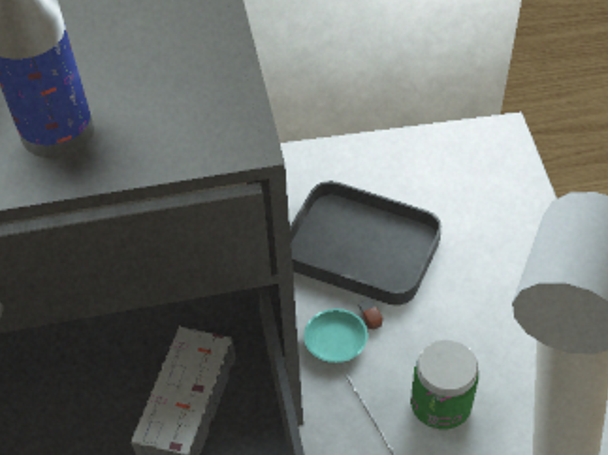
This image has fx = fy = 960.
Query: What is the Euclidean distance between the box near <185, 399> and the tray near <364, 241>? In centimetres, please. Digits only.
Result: 46
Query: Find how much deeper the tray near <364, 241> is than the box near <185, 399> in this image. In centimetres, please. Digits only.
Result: 38
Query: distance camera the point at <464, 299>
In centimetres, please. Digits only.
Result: 127
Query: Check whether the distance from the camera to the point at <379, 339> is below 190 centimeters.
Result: Yes
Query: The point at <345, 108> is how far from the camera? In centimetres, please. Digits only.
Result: 158
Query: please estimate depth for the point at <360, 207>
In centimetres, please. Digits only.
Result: 138
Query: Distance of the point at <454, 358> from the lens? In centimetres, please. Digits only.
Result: 111
